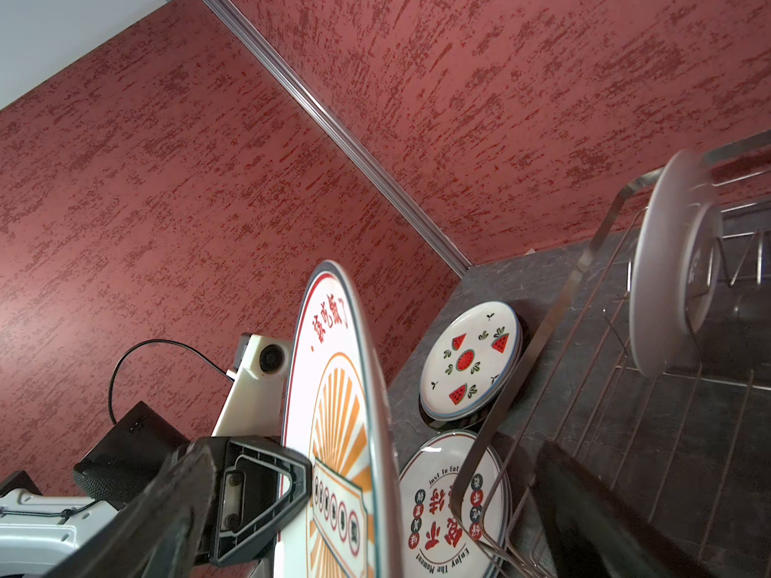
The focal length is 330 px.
(1) How far into the scene is the dish rack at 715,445, counting from the camera (cm)?
Solution: about 26.1 centimetres
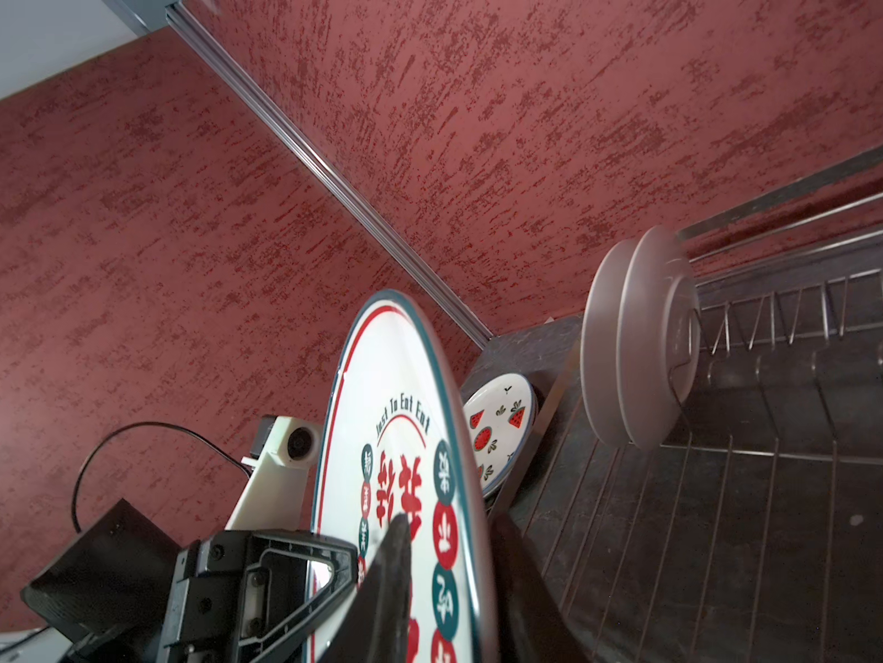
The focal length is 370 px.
(2) How far into the scene is the glossy round plate at 394,454, counting from the camera (cm)?
Solution: about 15.5 centimetres
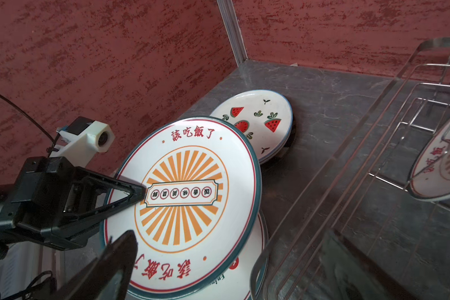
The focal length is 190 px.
(3) How far into the scene is the dish rack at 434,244, counting from the camera (cm)?
Solution: about 21.5 centimetres
